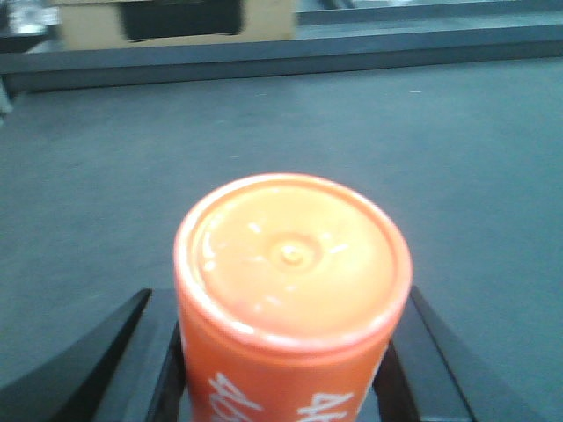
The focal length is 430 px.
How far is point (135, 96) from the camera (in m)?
0.883
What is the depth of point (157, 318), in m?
0.101
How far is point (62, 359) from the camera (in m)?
0.083
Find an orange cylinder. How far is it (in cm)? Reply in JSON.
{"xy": [294, 289], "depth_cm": 8.5}
